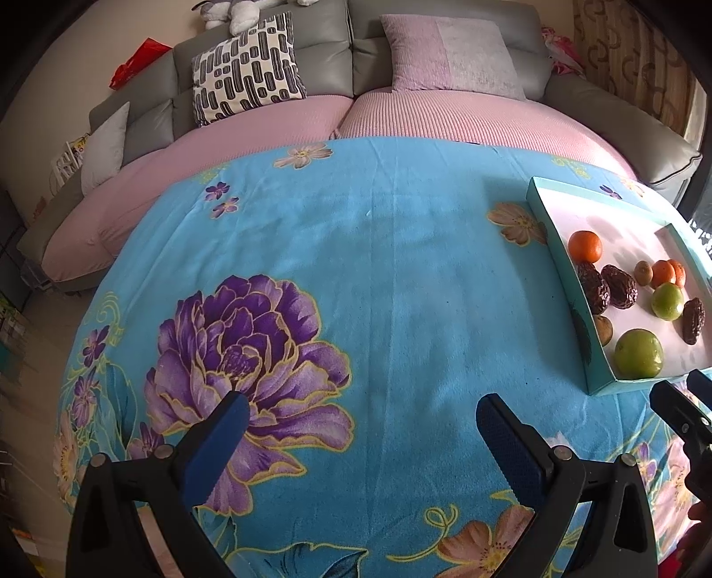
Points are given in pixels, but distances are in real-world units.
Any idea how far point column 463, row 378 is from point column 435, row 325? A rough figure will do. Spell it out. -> four centimetres
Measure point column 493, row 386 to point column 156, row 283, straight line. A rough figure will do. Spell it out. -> thirty-three centimetres
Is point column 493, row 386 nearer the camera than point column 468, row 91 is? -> yes
